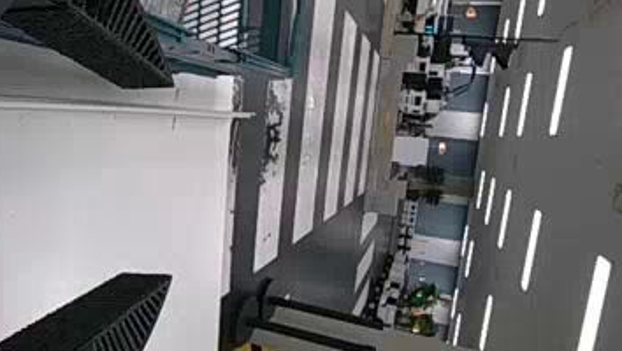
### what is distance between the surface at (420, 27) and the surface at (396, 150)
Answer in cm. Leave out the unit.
291

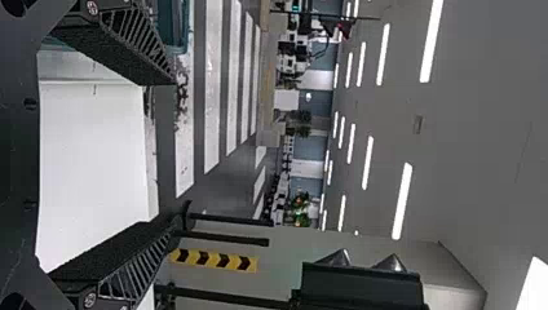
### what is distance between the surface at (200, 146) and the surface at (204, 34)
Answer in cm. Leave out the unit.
118

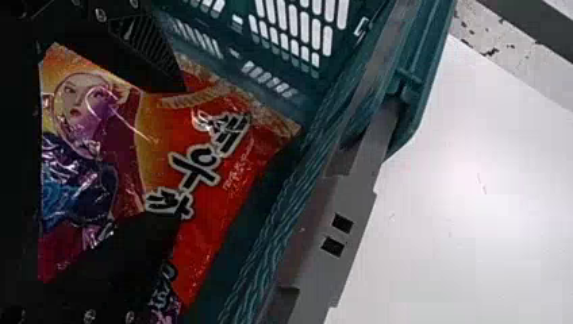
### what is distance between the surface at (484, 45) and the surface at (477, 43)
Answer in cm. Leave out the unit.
4

